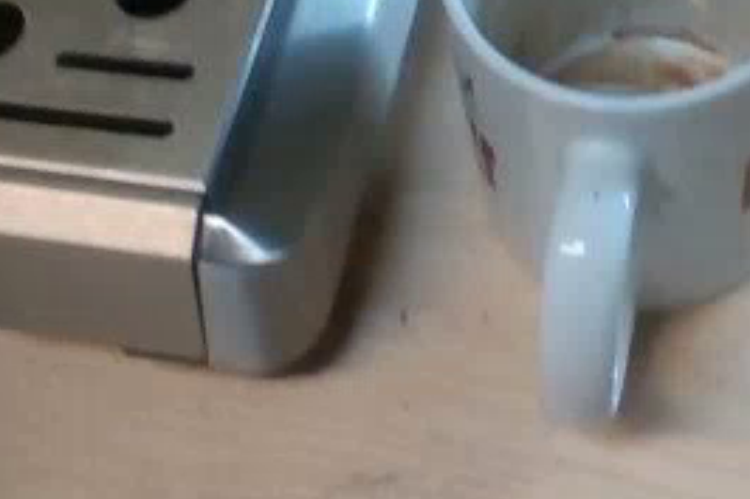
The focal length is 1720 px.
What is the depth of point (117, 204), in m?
0.382
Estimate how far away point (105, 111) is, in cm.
39.5
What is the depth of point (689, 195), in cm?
36.7
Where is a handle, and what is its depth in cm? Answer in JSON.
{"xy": [587, 274], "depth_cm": 33.7}
